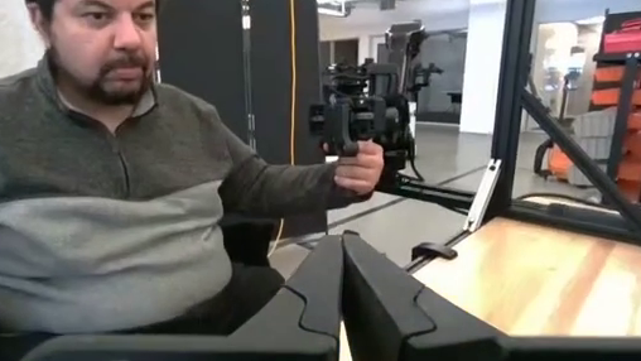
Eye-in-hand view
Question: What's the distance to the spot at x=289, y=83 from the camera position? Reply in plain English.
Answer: 2.40 m.

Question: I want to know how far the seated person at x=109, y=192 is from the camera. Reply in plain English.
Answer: About 0.57 m from the camera.

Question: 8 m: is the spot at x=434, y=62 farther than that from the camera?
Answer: No.

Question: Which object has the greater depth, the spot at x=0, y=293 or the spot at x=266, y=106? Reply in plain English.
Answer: It's the spot at x=266, y=106.

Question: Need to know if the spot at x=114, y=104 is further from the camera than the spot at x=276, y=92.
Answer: No.

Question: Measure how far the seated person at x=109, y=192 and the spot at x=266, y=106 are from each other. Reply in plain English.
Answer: About 1.82 m apart.

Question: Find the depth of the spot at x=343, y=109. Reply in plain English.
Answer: Approximately 0.67 m.

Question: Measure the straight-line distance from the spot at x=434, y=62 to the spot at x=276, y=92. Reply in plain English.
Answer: I'd say 2.90 m.

